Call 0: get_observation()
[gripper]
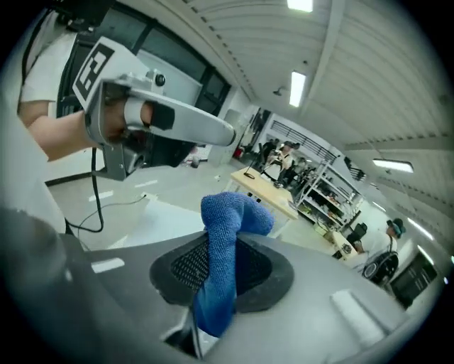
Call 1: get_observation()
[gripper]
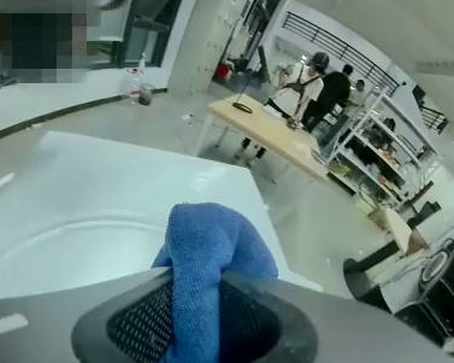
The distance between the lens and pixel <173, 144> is 197.8 cm.
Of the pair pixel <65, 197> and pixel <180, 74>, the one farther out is pixel <180, 74>.
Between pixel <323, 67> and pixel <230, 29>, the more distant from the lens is pixel <230, 29>.
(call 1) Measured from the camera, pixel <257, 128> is 128.0 cm away.
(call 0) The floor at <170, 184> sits 176.9 cm from the camera.
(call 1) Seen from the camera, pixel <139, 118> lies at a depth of 201.7 cm.
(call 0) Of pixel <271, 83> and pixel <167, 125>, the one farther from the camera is pixel <271, 83>.
